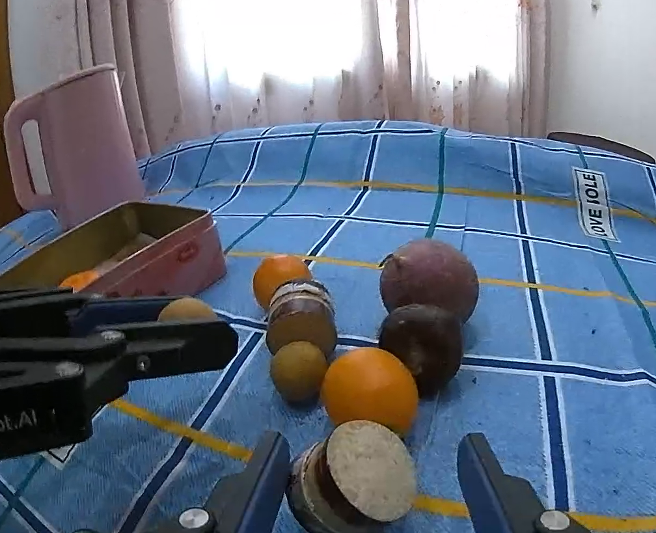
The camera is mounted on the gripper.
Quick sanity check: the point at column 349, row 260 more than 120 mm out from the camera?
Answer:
Yep.
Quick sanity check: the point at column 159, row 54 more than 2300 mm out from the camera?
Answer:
Nope.
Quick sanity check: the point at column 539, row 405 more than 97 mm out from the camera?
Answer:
Yep.
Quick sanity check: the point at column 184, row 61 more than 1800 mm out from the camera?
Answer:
Nope.
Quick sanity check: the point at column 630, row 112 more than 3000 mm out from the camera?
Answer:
Nope.
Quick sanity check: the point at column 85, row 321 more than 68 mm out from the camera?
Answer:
Yep.
